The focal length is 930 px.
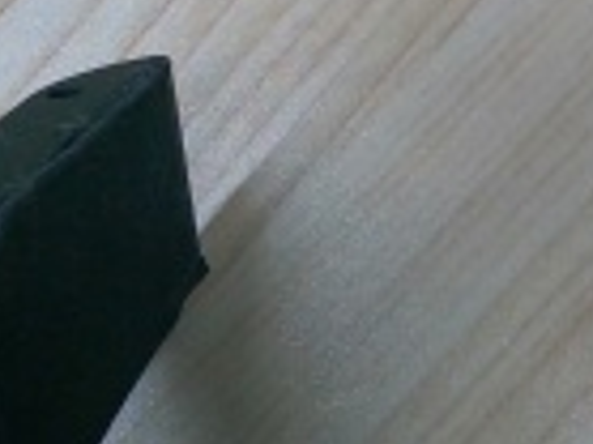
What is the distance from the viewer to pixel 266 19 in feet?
0.367

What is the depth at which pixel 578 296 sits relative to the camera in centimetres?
9.3

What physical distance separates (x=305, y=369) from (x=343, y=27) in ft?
0.129

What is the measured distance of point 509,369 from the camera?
0.093 metres

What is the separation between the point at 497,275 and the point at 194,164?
0.036 metres

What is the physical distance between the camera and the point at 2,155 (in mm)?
69

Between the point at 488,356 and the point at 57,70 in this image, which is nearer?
the point at 488,356

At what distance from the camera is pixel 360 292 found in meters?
0.099

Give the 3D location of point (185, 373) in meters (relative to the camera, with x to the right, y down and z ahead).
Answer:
(-0.010, 0.015, 0.101)

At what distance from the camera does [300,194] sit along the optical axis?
0.104 metres

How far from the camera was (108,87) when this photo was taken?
0.261 ft

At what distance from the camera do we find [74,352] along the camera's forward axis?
70mm

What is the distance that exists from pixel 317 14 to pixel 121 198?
0.143 ft

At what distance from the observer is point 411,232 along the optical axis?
0.100 metres

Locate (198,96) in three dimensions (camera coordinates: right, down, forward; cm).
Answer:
(-1.1, -1.4, 11.1)

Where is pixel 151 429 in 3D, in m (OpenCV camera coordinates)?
(-0.013, 0.020, 0.100)

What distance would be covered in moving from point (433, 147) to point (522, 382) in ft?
0.090

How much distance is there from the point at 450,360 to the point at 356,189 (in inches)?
0.84
